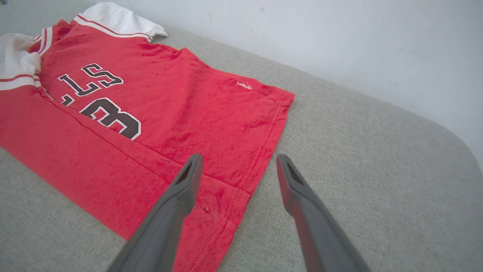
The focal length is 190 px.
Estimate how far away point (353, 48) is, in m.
0.374
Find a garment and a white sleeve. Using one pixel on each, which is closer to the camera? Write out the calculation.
Garment: pixel (178, 108), depth ~ 23.7 cm
White sleeve: pixel (106, 14), depth ~ 34.4 cm
Comparison: 23.7 < 34.4
Closer to the camera: garment
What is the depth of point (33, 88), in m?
0.221
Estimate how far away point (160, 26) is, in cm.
35.2
